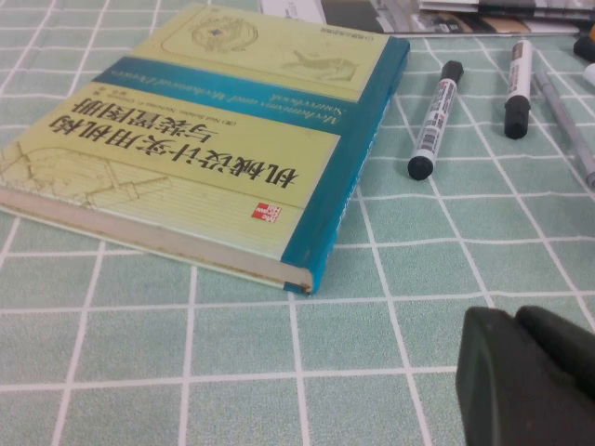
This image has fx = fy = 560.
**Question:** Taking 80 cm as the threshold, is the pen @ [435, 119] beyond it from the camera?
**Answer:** No

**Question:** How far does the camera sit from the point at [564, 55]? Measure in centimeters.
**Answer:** 49.0

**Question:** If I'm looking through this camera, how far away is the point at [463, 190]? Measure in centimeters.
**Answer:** 34.6

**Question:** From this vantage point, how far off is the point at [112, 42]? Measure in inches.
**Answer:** 18.6

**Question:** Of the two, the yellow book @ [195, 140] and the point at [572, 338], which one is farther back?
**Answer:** yellow book @ [195, 140]

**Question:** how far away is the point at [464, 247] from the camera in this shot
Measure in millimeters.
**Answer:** 309

